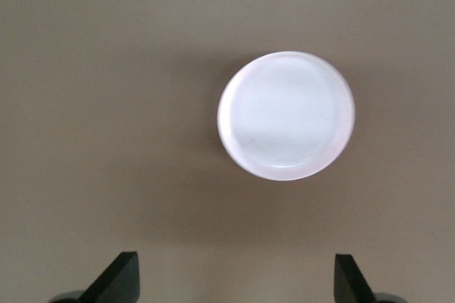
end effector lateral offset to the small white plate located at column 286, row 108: 0.05 m to the right.
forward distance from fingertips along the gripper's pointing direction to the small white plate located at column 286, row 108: 0.32 m.
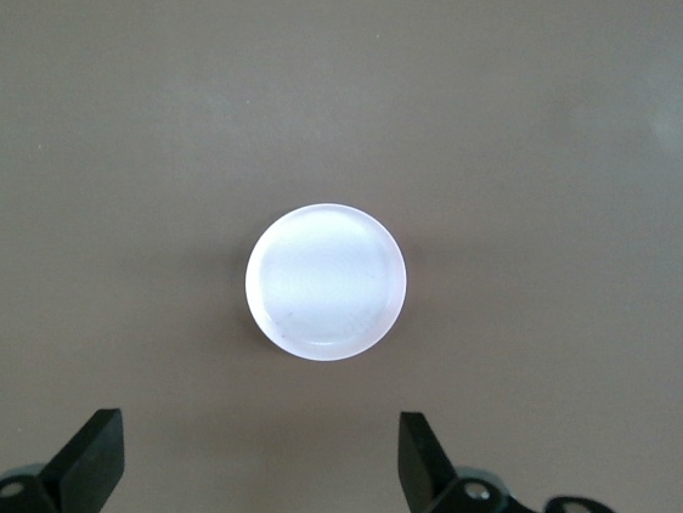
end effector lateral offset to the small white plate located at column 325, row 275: 0.05 m to the right.
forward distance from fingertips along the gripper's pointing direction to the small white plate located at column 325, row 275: 0.39 m.
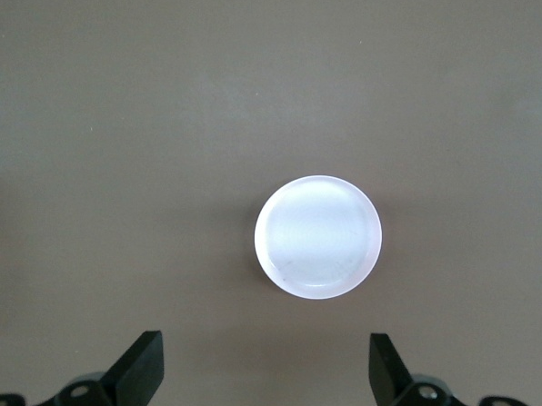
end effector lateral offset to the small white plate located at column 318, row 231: 0.05 m to the right.
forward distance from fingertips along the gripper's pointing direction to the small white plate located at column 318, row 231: 0.36 m.
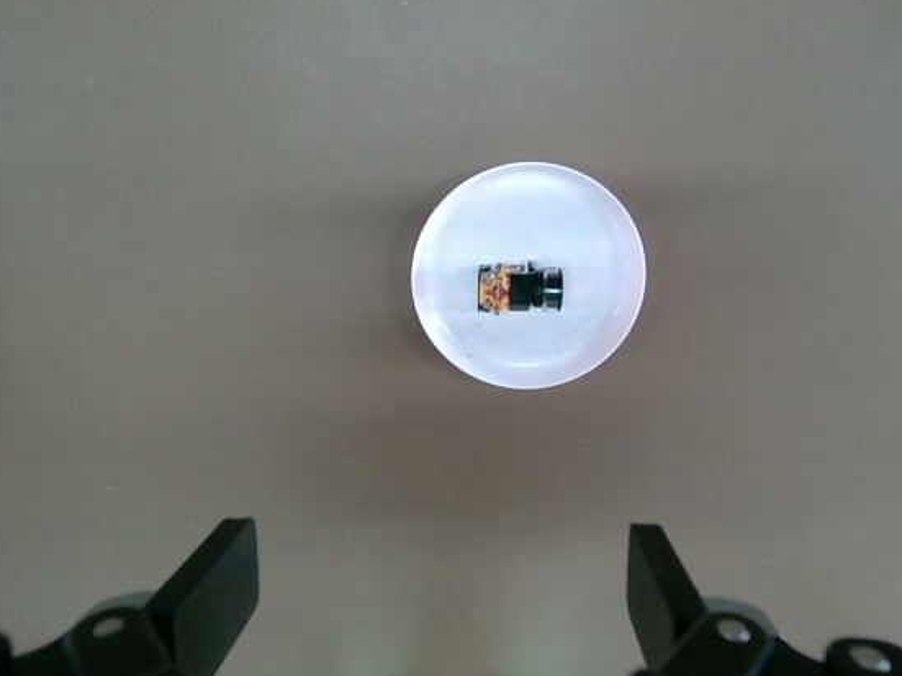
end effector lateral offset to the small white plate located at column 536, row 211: 0.05 m to the right.
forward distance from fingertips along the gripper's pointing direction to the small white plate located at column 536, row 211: 0.35 m.
